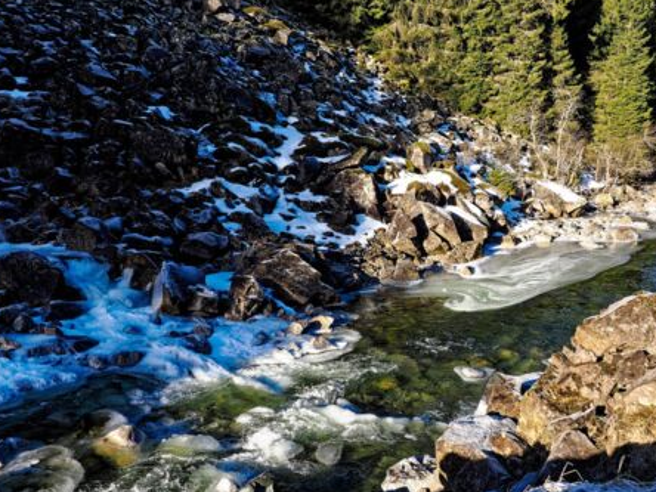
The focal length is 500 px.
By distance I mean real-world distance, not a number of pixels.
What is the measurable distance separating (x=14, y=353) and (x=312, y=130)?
16.6 metres

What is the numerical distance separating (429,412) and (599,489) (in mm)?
4840

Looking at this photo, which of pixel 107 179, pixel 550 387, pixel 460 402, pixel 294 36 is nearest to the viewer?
pixel 550 387

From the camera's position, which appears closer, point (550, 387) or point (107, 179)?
point (550, 387)

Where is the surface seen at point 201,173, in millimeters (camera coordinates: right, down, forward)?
(-4577, -2652, 18407)

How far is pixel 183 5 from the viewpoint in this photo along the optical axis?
28.3 metres

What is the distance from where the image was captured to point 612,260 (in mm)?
18839

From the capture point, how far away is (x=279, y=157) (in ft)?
70.4

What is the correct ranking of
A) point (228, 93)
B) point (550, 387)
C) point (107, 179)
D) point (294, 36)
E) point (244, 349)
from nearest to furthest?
1. point (550, 387)
2. point (244, 349)
3. point (107, 179)
4. point (228, 93)
5. point (294, 36)

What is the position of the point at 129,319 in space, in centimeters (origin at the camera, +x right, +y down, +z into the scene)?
(-446, 164, 1168)

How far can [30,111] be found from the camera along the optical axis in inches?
668

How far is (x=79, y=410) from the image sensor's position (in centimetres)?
885

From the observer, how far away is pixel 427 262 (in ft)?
60.1

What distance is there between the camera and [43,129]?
1669 centimetres

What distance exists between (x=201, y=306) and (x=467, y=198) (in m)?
13.7

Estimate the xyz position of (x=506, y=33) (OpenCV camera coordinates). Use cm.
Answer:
(1337, -1596, 3614)

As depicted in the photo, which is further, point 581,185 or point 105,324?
point 581,185

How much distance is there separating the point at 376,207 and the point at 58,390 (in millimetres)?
13158

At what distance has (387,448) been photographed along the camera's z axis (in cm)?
788

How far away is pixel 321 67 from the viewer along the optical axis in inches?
1161

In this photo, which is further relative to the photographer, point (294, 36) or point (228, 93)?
point (294, 36)

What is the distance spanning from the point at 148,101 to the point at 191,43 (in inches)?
230

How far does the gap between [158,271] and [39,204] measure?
4.41 metres
